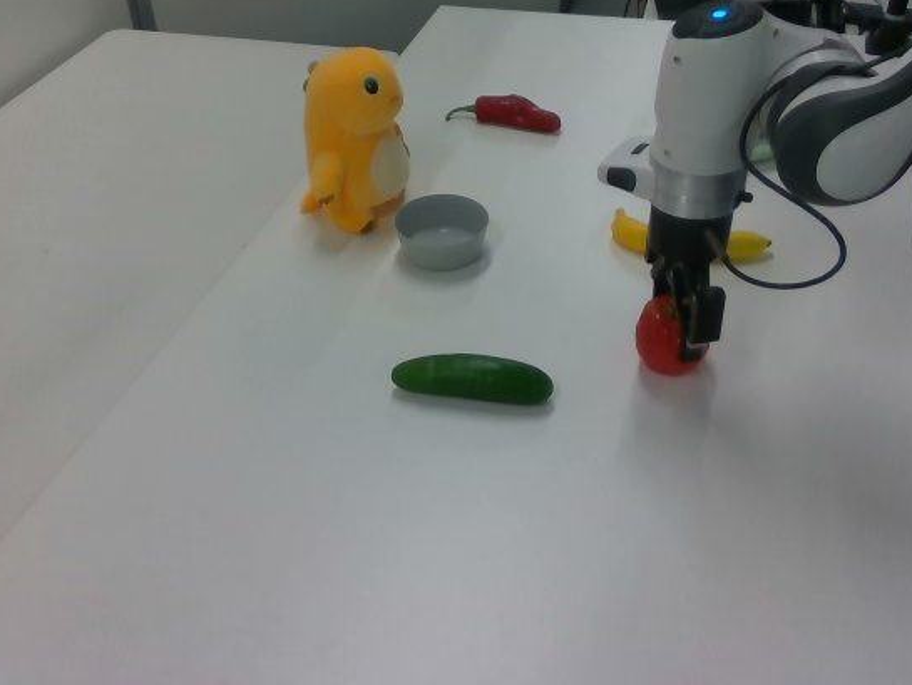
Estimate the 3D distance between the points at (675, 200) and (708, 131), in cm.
7.8
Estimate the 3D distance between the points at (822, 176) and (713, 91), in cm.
11.3
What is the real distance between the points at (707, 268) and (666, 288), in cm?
11.9
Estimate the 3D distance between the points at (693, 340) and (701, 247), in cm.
9.2
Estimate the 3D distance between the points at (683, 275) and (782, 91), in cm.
21.0
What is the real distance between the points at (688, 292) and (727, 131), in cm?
18.4
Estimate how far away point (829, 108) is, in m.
0.782
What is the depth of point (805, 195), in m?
0.820
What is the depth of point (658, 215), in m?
0.954
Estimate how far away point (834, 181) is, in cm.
79.1
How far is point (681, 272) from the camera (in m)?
0.985
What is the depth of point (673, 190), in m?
0.913
